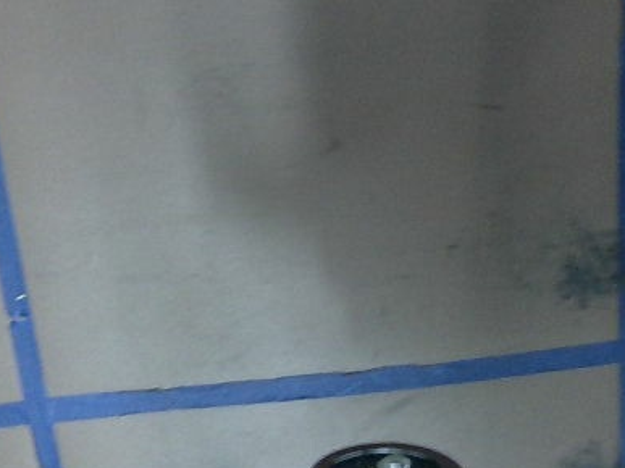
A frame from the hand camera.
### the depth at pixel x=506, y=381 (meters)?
roughly 0.301m

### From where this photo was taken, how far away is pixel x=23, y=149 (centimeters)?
roughly 28.1cm

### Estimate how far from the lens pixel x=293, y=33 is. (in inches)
roughly 10.8in

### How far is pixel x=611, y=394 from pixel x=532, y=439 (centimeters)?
roughly 3.7cm

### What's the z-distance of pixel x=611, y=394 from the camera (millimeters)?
roughly 303mm

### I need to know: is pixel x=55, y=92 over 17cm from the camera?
yes

